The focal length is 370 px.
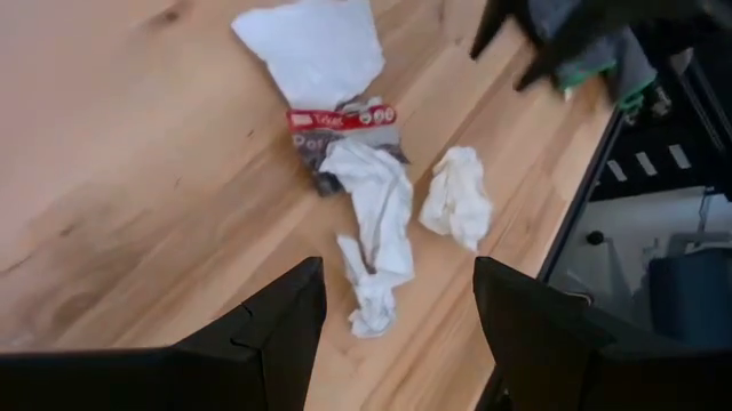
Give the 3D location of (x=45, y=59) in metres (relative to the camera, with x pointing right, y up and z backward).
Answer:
(-0.148, 0.068, -0.168)

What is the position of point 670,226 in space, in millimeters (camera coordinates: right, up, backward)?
(1553, -91, -1884)

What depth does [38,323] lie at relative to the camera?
6.05 inches

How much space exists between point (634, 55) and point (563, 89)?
100 millimetres

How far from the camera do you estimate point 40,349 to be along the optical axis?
0.502ft

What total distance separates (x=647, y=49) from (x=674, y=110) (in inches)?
3.73

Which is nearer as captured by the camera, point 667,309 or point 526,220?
point 526,220

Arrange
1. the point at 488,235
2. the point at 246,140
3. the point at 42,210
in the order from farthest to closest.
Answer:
the point at 488,235
the point at 246,140
the point at 42,210

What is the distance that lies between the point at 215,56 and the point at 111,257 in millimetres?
119

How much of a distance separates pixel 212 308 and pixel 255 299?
131mm

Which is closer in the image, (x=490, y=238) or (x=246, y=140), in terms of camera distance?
(x=246, y=140)

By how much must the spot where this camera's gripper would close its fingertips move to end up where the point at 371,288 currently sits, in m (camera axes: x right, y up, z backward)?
(-0.009, -0.027, -0.105)

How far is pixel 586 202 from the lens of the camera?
1.215 ft

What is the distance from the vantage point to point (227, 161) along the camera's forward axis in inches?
7.95

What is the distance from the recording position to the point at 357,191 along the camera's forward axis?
223mm

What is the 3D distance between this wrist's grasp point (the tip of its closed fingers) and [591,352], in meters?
0.058

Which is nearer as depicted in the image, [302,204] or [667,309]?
[302,204]

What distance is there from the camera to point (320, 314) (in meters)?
0.098

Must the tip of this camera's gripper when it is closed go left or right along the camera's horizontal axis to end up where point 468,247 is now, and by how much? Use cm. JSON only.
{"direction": "right", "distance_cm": 5.6}

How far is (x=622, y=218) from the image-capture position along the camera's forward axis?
1.787m

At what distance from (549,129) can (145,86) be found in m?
0.335

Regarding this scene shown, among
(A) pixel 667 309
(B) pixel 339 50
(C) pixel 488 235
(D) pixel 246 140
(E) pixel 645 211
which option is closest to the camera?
(D) pixel 246 140

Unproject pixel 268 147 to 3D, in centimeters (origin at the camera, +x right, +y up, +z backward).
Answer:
(-5.8, 3.5, -21.5)

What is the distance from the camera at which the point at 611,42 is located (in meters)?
0.388

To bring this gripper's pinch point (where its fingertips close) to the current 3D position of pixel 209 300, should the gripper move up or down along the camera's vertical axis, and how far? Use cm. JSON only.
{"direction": "down", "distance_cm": 2.8}

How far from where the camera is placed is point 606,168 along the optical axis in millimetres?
615
